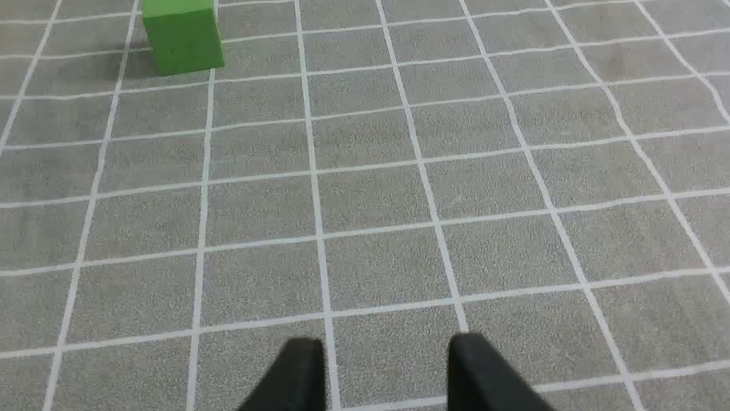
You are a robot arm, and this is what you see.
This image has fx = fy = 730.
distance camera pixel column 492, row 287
Roughly 265 mm
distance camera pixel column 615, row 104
Roughly 335 mm
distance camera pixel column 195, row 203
Roughly 303 mm
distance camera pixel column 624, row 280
Roughly 265 mm
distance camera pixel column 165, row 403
Roughly 238 mm
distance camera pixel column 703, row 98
Roughly 335 mm
